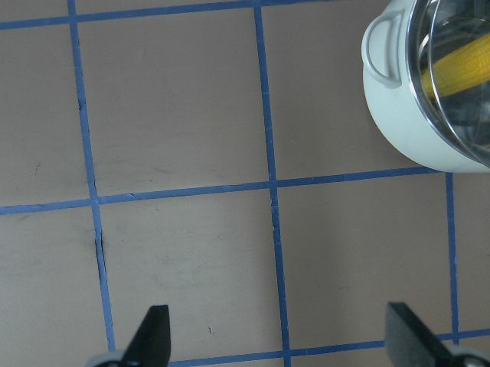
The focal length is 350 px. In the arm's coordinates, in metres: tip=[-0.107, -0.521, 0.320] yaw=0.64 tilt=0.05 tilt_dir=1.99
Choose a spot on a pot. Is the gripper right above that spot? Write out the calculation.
Pot: at (441, 130)
Going straight down, the gripper lands at: (254, 214)
Gap right in the image: about 0.179 m
Gap up in the image: about 0.098 m
Image right, in the arm's axes = (cos(yaw), sin(yaw)) = (cos(0.64), sin(0.64)) = (0.802, 0.597)
Image up, in the arm's axes = (-sin(yaw), cos(yaw)) = (-0.597, 0.802)
Move = gap right * image right + gap up * image up = 0.179 * (0.802, 0.597) + 0.098 * (-0.597, 0.802) = (0.085, 0.185) m
Target = tip + move = (-0.107, -0.521) + (0.085, 0.185) = (-0.022, -0.336) m
Distance to move = sqrt(0.085^2 + 0.185^2) = 0.204 m
Lined up (within 0.02 m)? 0.204 >= 0.02, so no
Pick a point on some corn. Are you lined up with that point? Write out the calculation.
Corn: at (463, 69)
Going straight down, the gripper lands at: (254, 214)
Gap right in the image: about 0.225 m
Gap up in the image: about 0.167 m
Image right, in the arm's axes = (cos(yaw), sin(yaw)) = (cos(0.64), sin(0.64)) = (0.802, 0.597)
Image up, in the arm's axes = (-sin(yaw), cos(yaw)) = (-0.597, 0.802)
Move = gap right * image right + gap up * image up = 0.225 * (0.802, 0.597) + 0.167 * (-0.597, 0.802) = (0.081, 0.268) m
Target = tip + move = (-0.107, -0.521) + (0.081, 0.268) = (-0.026, -0.253) m
Distance to move = sqrt(0.081^2 + 0.268^2) = 0.280 m
Lined up (within 0.02 m)? 0.280 >= 0.02, so no
